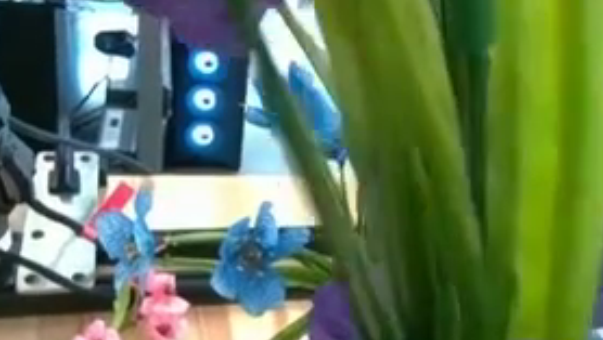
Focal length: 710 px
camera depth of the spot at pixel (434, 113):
0.070 m
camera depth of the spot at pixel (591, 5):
0.066 m
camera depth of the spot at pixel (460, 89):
0.072 m
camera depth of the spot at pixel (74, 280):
0.526 m
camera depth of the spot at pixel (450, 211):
0.072 m
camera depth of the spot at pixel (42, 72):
1.564 m
